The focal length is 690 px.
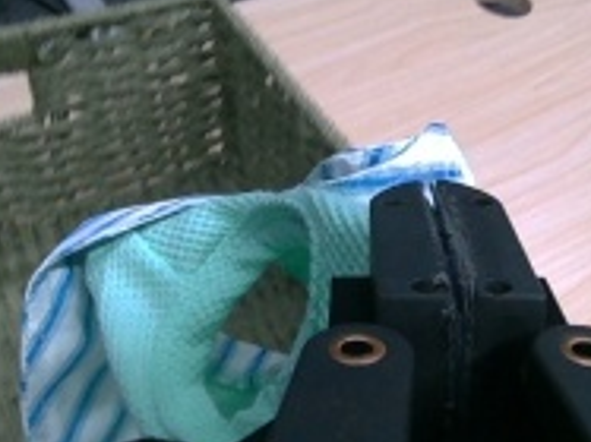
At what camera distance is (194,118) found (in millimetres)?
361

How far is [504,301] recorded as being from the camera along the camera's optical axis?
0.258ft

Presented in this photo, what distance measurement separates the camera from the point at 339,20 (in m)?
0.507

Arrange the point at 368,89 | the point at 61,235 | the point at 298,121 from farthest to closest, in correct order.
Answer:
1. the point at 368,89
2. the point at 61,235
3. the point at 298,121

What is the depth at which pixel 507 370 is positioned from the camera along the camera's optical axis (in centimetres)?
8.0

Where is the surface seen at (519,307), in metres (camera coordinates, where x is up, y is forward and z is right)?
(-0.010, 0.079, 0.026)

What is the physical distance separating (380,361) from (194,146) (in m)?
0.317

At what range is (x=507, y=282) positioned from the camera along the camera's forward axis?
82 mm

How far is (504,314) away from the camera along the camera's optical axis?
0.259 feet

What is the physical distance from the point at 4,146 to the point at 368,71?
24.3 cm

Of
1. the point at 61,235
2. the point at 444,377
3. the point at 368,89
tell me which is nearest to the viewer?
the point at 444,377

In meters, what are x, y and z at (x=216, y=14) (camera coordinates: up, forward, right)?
(0.095, 0.316, -0.035)

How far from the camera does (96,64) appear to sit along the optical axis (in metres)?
0.314

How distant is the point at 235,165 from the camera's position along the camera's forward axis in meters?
0.381

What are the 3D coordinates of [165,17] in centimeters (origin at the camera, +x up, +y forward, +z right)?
(9.1, 31.1, -5.7)

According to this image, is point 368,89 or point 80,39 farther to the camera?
point 368,89

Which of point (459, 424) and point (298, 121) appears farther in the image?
point (298, 121)

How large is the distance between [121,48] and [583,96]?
325mm

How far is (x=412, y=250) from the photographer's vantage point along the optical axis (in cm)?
9.0

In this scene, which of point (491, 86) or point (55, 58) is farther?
point (491, 86)

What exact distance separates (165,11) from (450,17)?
28.4cm

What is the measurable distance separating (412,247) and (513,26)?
482mm
